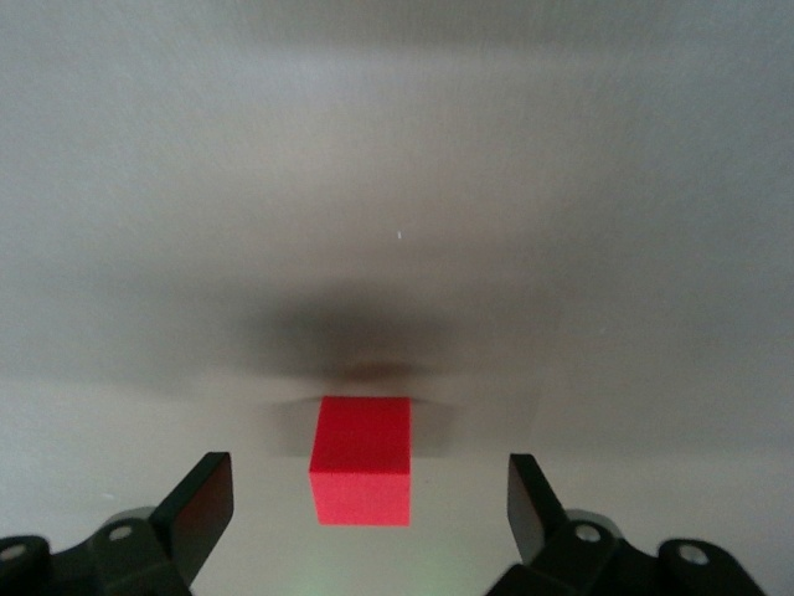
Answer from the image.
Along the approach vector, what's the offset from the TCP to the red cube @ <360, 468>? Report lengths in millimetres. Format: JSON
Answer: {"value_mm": 9}
